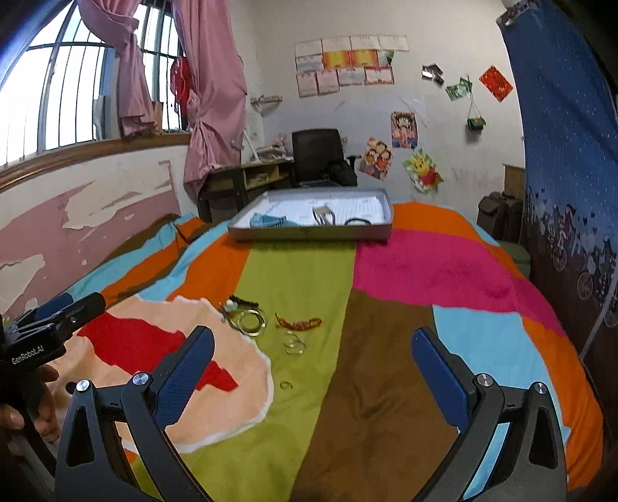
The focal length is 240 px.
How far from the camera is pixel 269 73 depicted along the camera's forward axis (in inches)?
74.99

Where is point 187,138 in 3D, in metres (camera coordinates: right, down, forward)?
(-0.805, -0.796, 1.237)

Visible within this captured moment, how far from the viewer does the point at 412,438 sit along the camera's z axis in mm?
177

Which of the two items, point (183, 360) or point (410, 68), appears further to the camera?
point (410, 68)

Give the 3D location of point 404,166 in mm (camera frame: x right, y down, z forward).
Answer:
(880, -901, 2026)

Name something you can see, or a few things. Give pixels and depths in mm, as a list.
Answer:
- jewelry (251,319): 375 mm
- bed (386,348): 299 mm
- tray (309,232): 452 mm

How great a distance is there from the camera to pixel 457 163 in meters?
1.846

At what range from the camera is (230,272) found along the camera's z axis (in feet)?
1.505

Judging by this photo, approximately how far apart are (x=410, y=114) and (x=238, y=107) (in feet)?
5.086

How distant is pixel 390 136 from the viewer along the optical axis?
6.366 feet

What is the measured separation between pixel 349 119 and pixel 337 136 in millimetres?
235

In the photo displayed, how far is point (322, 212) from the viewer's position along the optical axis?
0.453 m

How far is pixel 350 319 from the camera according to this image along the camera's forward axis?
0.354 m

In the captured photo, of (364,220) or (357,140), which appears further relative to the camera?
(357,140)

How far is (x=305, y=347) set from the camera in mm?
325

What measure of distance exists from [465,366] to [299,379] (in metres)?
0.240

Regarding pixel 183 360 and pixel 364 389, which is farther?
pixel 364 389

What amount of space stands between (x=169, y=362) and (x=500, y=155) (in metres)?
2.718
